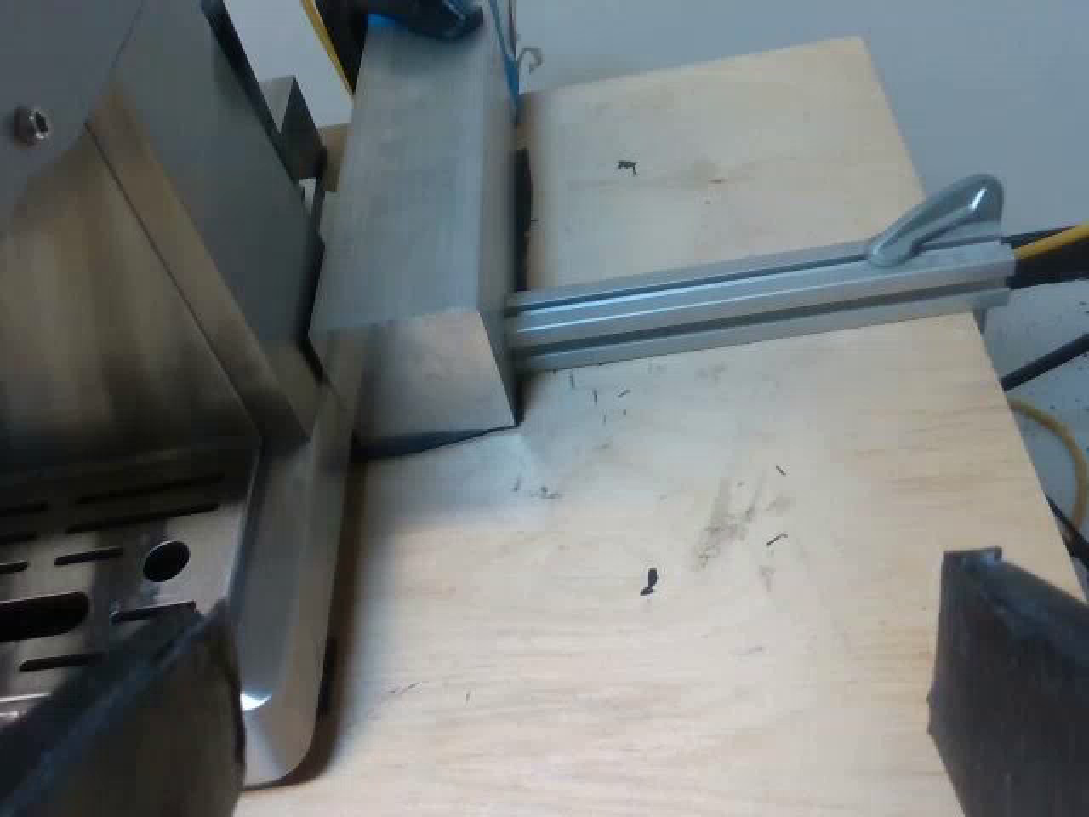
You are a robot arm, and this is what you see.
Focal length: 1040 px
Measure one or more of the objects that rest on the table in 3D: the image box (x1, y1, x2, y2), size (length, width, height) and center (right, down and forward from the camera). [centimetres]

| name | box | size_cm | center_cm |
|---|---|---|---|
| aluminum extrusion bar | [505, 240, 1014, 371] | [23.6, 3.2, 2.8] | [10.1, -5.0, 50.7] |

